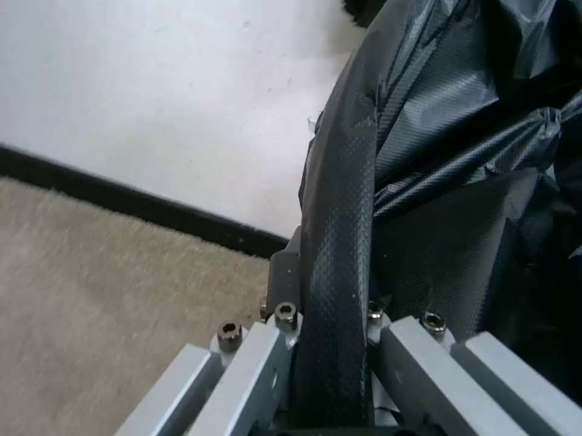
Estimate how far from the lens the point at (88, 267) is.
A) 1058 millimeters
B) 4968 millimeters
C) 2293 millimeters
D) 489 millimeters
D)
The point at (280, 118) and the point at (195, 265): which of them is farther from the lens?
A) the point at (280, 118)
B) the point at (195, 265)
B)
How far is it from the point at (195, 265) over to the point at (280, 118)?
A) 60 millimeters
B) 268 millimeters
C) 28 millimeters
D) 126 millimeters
B)
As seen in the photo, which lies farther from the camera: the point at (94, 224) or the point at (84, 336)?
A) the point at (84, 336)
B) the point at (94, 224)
B)
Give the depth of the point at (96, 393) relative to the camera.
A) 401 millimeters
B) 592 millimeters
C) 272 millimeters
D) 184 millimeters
A)
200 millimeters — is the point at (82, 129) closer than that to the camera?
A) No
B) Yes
A)
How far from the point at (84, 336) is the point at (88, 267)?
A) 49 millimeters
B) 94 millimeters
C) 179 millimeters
B)
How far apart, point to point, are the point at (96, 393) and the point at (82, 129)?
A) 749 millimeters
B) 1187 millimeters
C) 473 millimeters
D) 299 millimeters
D)
